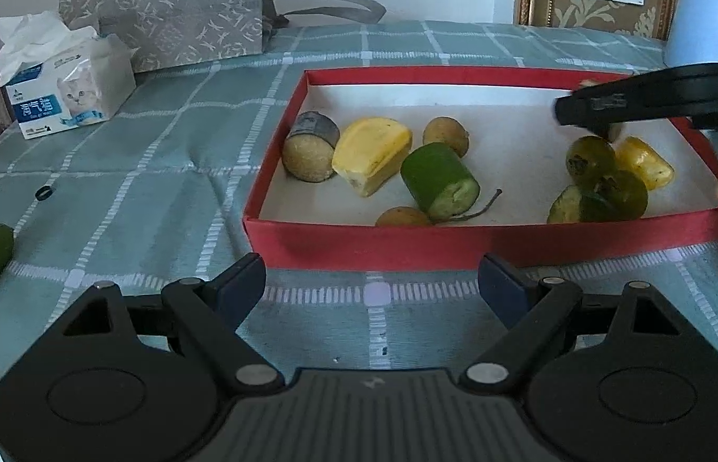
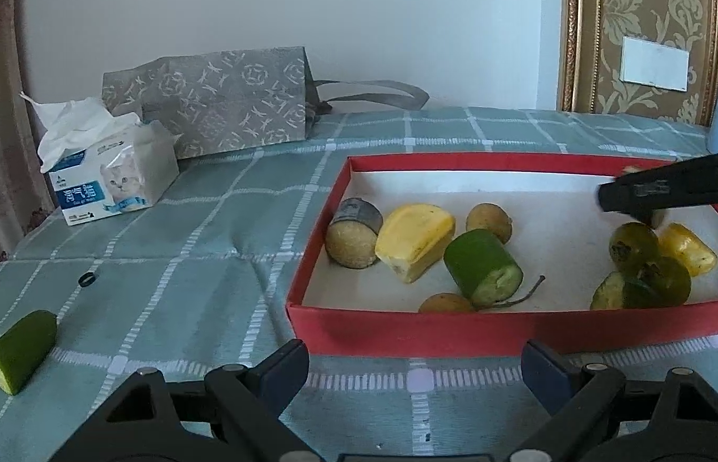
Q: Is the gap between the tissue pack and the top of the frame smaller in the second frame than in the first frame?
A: no
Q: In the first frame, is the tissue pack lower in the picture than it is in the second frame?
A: no
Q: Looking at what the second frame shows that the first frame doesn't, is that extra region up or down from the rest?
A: up
